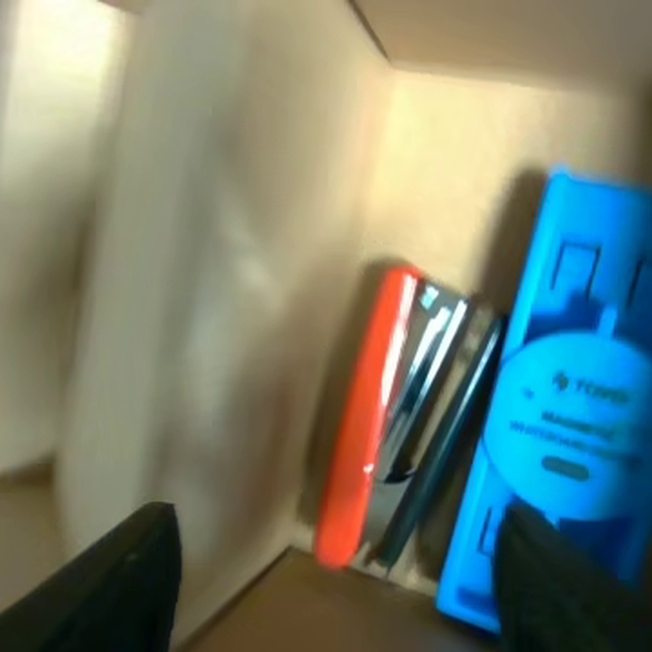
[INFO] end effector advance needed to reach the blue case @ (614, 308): 8.2 centimetres.
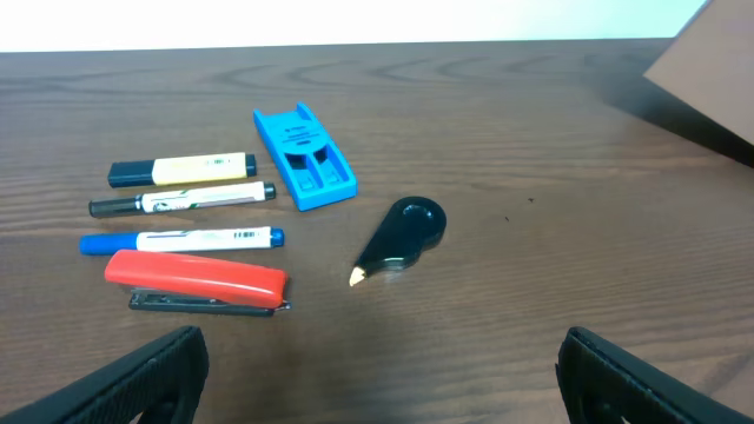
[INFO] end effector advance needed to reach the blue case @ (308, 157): 24.9 centimetres.
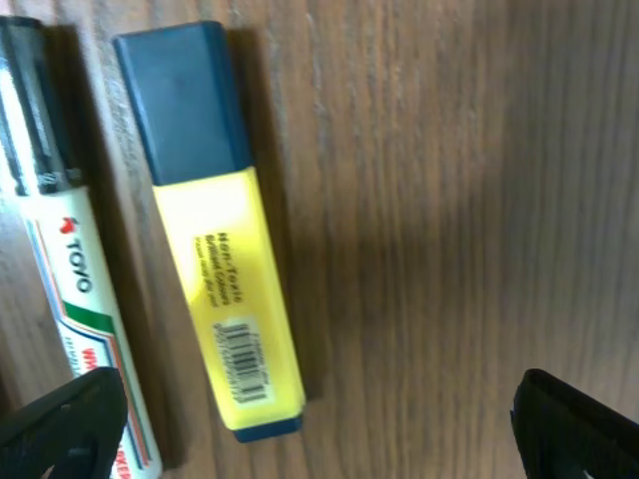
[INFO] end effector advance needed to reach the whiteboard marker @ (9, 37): 3.2 centimetres.
